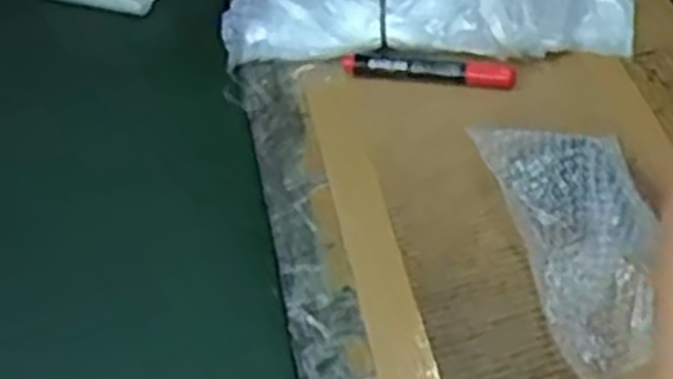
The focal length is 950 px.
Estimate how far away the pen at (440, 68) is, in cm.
72.4
